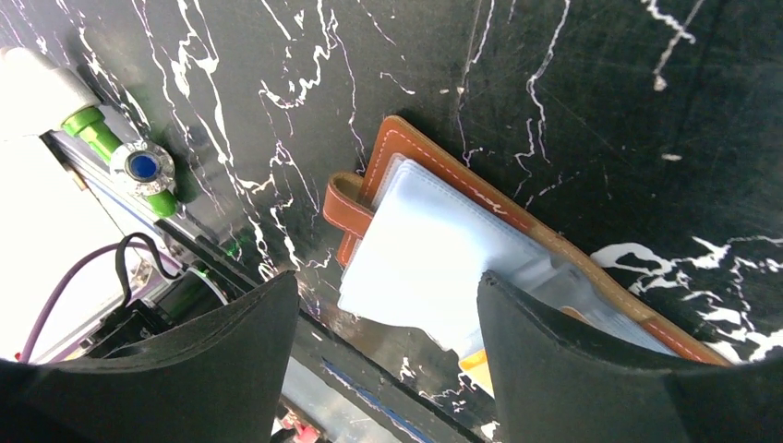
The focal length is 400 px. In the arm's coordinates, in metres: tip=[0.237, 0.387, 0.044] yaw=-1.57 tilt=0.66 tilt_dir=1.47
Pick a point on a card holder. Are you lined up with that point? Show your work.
Card holder: at (434, 239)
Spot straight below the gripper: (405, 257)
Gap right in the picture ≈ 0.010 m
Gap up in the picture ≈ 0.014 m
Picture right, in the arm's axes = (cos(yaw), sin(yaw)) = (cos(-1.57), sin(-1.57)) = (0.001, -1.000)
Picture up, in the arm's axes = (-sin(yaw), cos(yaw)) = (1.000, 0.001)
Move = gap right * picture right + gap up * picture up = 0.010 * (0.001, -1.000) + 0.014 * (1.000, 0.001) = (0.014, -0.010) m
Goal = tip + move = (0.237, 0.387) + (0.014, -0.010) = (0.251, 0.377) m
Length of the move = sqrt(0.014^2 + (-0.010)^2) = 0.017 m
Lined up (within 0.02 m)? 0.017 < 0.02, so yes
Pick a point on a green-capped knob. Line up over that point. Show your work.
Green-capped knob: at (139, 166)
Spot straight below the gripper: (405, 257)
Gap right in the picture ≈ -0.210 m
Gap up in the picture ≈ -0.048 m, after correcting for the viewing angle (in raw pixels, the point is above the landing spot)
Picture right, in the arm's axes = (cos(yaw), sin(yaw)) = (cos(-1.57), sin(-1.57)) = (0.001, -1.000)
Picture up, in the arm's axes = (-sin(yaw), cos(yaw)) = (1.000, 0.001)
Move = gap right * picture right + gap up * picture up = -0.210 * (0.001, -1.000) + (-0.048) * (1.000, 0.001) = (-0.048, 0.210) m
Goal = tip + move = (0.237, 0.387) + (-0.048, 0.210) = (0.189, 0.597) m
Length of the move = sqrt((-0.048)^2 + 0.210^2) = 0.215 m
Lined up before the move (within 0.02 m)? 0.215 >= 0.02, so no
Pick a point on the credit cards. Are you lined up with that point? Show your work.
Credit cards: at (474, 363)
Spot straight below the gripper: (405, 257)
Gap right in the picture ≈ 0.037 m
Gap up in the picture ≈ -0.052 m
Picture right, in the arm's axes = (cos(yaw), sin(yaw)) = (cos(-1.57), sin(-1.57)) = (0.001, -1.000)
Picture up, in the arm's axes = (-sin(yaw), cos(yaw)) = (1.000, 0.001)
Move = gap right * picture right + gap up * picture up = 0.037 * (0.001, -1.000) + (-0.052) * (1.000, 0.001) = (-0.052, -0.037) m
Goal = tip + move = (0.237, 0.387) + (-0.052, -0.037) = (0.185, 0.350) m
Length of the move = sqrt((-0.052)^2 + (-0.037)^2) = 0.064 m
Lined up (within 0.02 m)? 0.064 >= 0.02, so no
